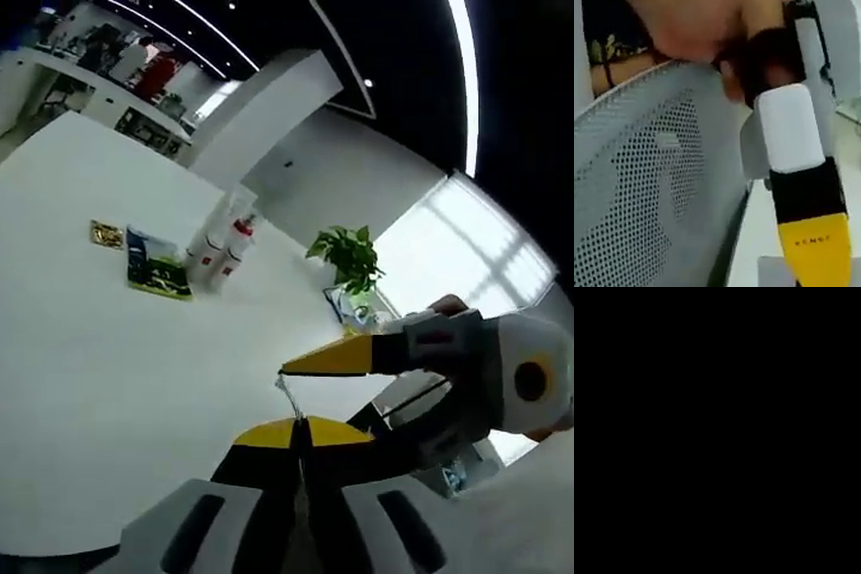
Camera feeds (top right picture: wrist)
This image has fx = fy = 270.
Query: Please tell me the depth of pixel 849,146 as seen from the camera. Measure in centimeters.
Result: 163.3
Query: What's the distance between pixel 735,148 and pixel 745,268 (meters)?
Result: 0.129
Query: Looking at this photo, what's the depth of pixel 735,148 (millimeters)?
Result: 298
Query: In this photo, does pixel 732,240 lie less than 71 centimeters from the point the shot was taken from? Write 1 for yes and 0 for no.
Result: 1
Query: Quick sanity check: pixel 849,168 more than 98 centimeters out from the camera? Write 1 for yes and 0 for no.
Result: 0
